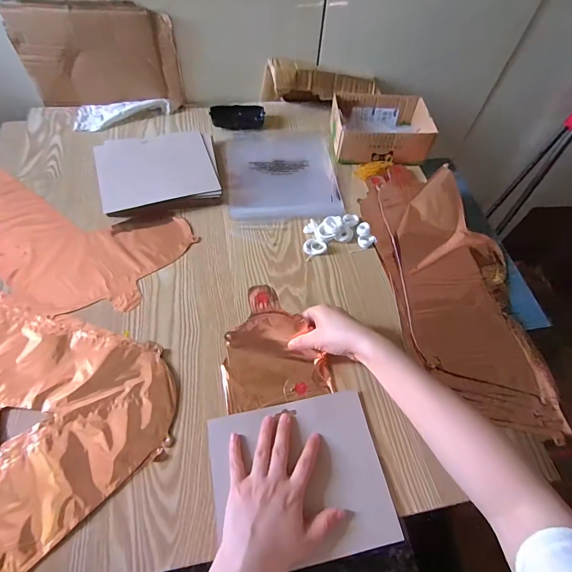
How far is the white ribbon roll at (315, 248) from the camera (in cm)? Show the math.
Edge pixels: (302, 247), (327, 247)
True size ≈ 4.1 cm
Size in pixels = 327 - 302 = 25 px
Focal length ≈ 350 px
Distance = focal length · true size / size in pixels = 350 · 4.1 / 25 = 57.4 cm
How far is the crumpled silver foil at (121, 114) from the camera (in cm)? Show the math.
Edge pixels: (74, 120), (171, 110)
True size ≈ 19.4 cm
Size in pixels = √((171 - 74)² + (120 - 110)²) = 98 px
Distance = focal length · true size / size in pixels = 350 · 19.4 / 98 = 69.3 cm
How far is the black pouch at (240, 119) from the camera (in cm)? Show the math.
Edge pixels: (210, 117), (264, 117)
True size ≈ 11.2 cm
Size in pixels = 264 - 210 = 54 px
Distance = focal length · true size / size in pixels = 350 · 11.2 / 54 = 72.6 cm
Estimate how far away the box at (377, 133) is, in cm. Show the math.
Edge pixels: (330, 129), (438, 132)
True size ≈ 21.4 cm
Size in pixels = √((438 - 330)² + (132 - 129)²) = 108 px
Distance = focal length · true size / size in pixels = 350 · 21.4 / 108 = 69.4 cm
